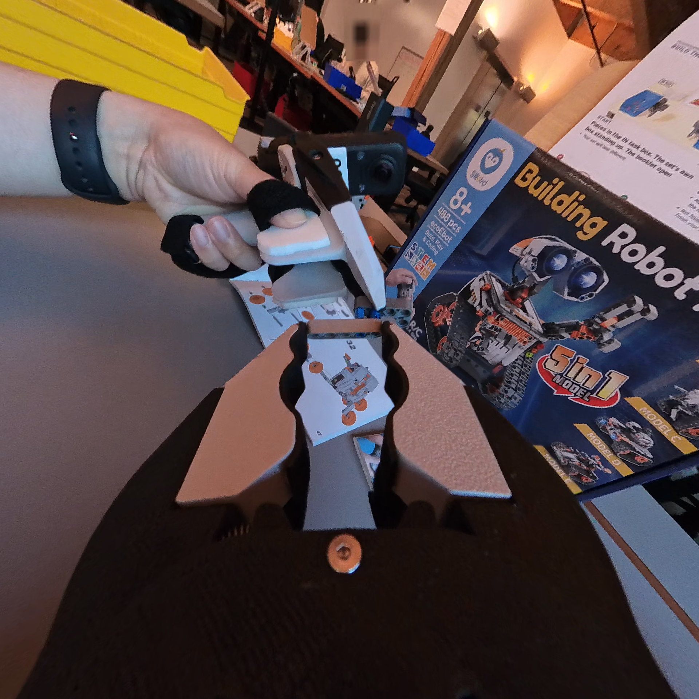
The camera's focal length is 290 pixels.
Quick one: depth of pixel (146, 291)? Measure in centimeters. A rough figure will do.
approximately 24 cm

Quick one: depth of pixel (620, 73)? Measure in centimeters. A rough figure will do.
approximately 33 cm

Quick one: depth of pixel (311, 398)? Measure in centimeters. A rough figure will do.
approximately 25 cm

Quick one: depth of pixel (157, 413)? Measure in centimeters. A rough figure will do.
approximately 18 cm

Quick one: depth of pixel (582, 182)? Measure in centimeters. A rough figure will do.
approximately 24 cm

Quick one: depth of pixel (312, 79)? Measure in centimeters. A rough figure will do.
approximately 248 cm

